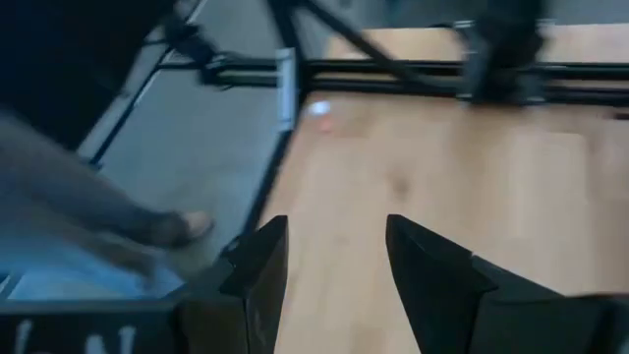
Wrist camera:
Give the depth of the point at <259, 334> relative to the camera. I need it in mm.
69 millimeters.

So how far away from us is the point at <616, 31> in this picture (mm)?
556 millimeters.

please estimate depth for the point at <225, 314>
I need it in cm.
5 centimeters.

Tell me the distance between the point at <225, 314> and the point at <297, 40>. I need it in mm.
594 millimeters.

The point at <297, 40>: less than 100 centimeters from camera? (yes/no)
Yes.

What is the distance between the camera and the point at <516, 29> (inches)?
18 inches.

